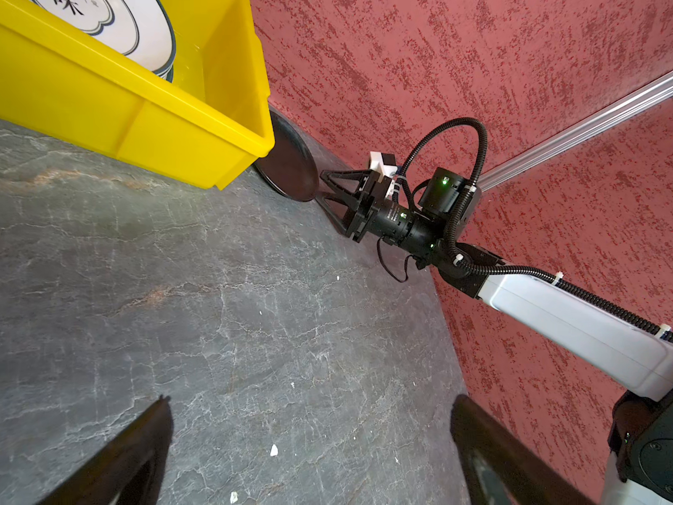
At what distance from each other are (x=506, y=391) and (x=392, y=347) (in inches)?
16.36

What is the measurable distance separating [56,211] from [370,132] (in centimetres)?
56.0

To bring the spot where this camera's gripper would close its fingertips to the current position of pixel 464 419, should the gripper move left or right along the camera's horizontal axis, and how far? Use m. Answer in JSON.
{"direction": "right", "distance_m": 0.048}

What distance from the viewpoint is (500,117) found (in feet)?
2.20

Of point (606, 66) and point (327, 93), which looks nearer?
point (327, 93)

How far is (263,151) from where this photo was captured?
0.26m

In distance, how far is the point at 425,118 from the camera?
0.63 m

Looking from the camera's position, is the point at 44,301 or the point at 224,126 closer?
the point at 44,301

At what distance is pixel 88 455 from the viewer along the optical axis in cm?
16.2

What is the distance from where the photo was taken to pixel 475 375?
0.77 metres

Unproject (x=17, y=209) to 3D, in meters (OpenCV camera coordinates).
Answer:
(-0.216, -0.027, 0.173)

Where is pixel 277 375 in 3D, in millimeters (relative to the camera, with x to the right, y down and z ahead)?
(-63, 120, 294)

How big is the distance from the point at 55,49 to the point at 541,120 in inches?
34.01

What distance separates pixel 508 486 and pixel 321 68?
0.54m

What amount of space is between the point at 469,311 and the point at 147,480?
0.85 m

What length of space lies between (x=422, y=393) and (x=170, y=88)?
556mm

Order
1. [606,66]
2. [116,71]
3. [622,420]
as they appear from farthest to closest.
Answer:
[606,66] → [622,420] → [116,71]

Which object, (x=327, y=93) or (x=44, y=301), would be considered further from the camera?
(x=327, y=93)

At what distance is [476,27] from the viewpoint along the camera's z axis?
18.84 inches

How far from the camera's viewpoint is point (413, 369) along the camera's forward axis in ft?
1.76

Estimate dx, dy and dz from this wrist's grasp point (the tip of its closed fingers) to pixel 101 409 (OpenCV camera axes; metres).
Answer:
(-0.146, 0.046, 0.080)

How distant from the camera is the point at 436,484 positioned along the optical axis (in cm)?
45.4

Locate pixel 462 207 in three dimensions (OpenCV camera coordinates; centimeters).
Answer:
(16.8, -5.7, 39.9)

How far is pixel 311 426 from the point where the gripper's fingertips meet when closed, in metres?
0.25

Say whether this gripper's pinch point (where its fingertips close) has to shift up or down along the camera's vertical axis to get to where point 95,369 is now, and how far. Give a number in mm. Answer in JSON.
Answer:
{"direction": "down", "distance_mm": 23}

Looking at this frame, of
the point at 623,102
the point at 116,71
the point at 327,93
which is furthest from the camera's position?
the point at 623,102

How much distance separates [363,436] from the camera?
0.36 m
